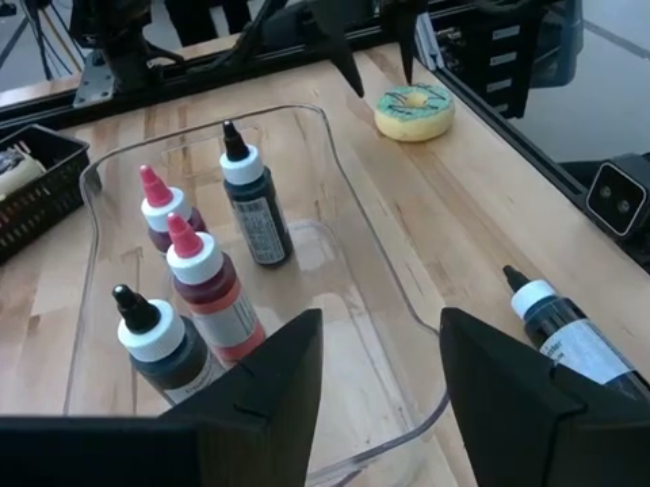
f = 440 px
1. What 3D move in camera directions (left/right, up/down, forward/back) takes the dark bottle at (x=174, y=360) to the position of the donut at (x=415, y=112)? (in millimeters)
right 154, then up 190, then forward 224
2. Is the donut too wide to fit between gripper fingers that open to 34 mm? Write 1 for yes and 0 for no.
1
